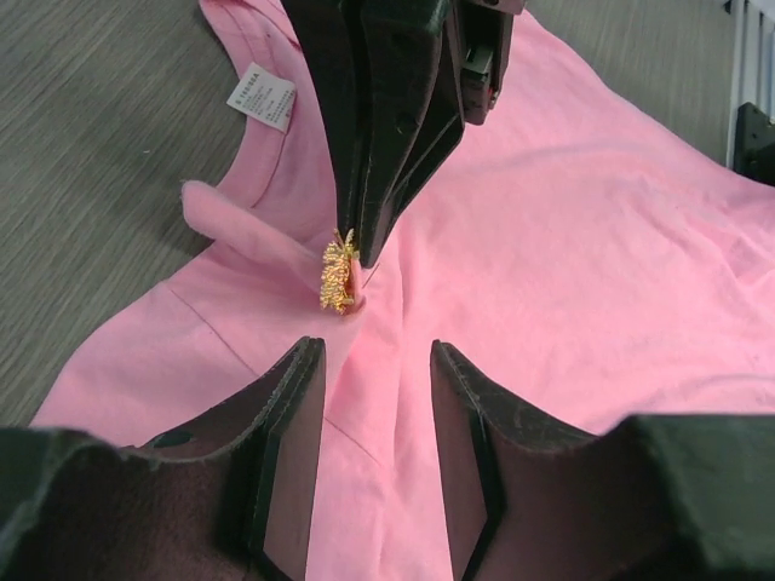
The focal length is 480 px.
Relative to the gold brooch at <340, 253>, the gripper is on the right.
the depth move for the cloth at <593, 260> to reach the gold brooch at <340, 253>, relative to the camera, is closer
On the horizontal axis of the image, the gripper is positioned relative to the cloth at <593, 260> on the left.
